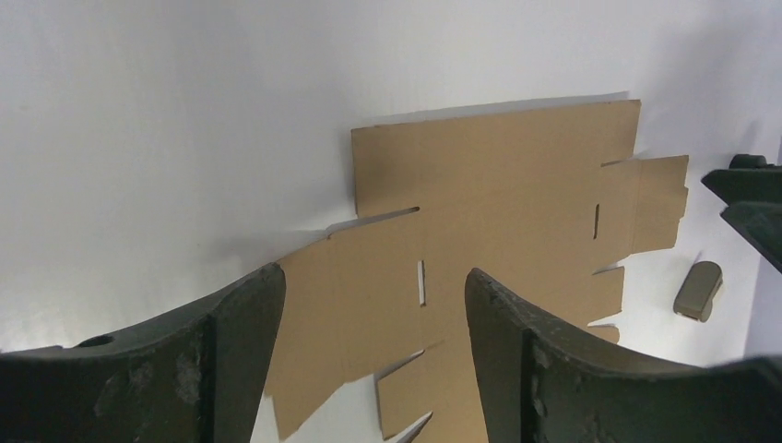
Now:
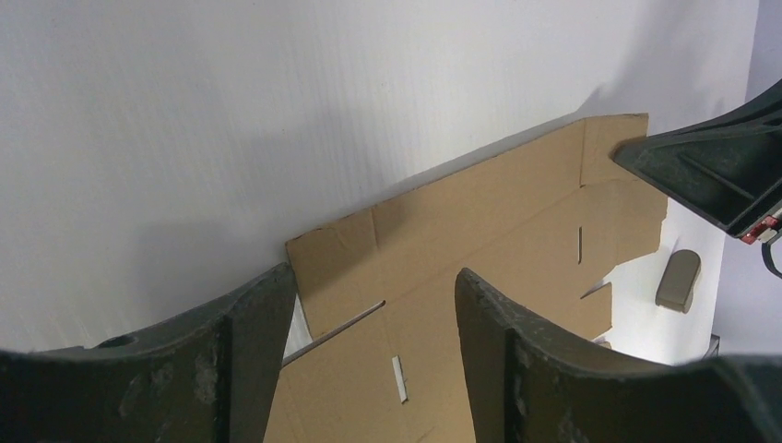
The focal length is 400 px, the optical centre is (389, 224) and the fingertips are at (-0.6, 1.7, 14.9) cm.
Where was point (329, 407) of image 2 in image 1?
[363, 283]
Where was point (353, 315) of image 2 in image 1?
[392, 209]
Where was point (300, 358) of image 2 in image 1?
[347, 230]
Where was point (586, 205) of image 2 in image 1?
[606, 184]
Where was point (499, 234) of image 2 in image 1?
[521, 183]
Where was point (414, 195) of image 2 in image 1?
[458, 123]
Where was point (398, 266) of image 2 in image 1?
[434, 180]
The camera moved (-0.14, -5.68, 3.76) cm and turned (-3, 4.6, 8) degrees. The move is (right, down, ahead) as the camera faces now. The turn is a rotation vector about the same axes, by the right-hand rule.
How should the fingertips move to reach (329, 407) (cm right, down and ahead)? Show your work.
In image 1: (363, 283)
Lens distortion: small
Without the rotation = (363, 283) rotated by (3, -4.6, -8) degrees = (338, 267)
Disparity in y = 267 - 407 = -140 px
Pixels from centre = 267 - 224 = 43 px
Depth = (focal length × move down - pixels from centre × move ahead) / disparity = (400 × (-5.68) - 43 × 3.76) / (-140) = (-2272 - 161.68) / (-140) = -2433.68 / (-140) = 17.4 cm
Right of the camera = (x - centre x) × depth / focal length = (329 - 389) × 17.4 / 400 = -2.6 cm
Down from the camera = (y - centre y) × depth / focal length = (407 - 224) × 17.4 / 400 = 8.0 cm
From the fingertips = (right, down, depth) - fingertips = (-2.6, 8.0, 17.4) - (-0.6, 1.7, 14.9) = (-2.0, 6.3, 2.5) cm
Between the fingers? no
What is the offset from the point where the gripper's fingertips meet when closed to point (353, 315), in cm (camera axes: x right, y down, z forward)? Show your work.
In image 1: (392, 209)
Lens distortion: small
Without the rotation = (392, 209) rotated by (3, -4.6, -8) degrees = (356, 190)
Disparity in y = 190 - 315 = -125 px
Pixels from centre = 190 - 224 = -34 px
Depth = (focal length × move down - pixels from centre × move ahead) / disparity = (400 × (-5.68) - (-34) × 3.76) / (-125) = (-2272 - (-127.84)) / (-125) = -2144.16 / (-125) = 17.2 cm
Right of the camera = (x - centre x) × depth / focal length = (353 - 389) × 17.2 / 400 = -1.5 cm
Down from the camera = (y - centre y) × depth / focal length = (315 - 224) × 17.2 / 400 = 3.9 cm
From the fingertips = (right, down, depth) - fingertips = (-1.5, 3.9, 17.2) - (-0.6, 1.7, 14.9) = (-0.9, 2.2, 2.3) cm
Between the fingers? no
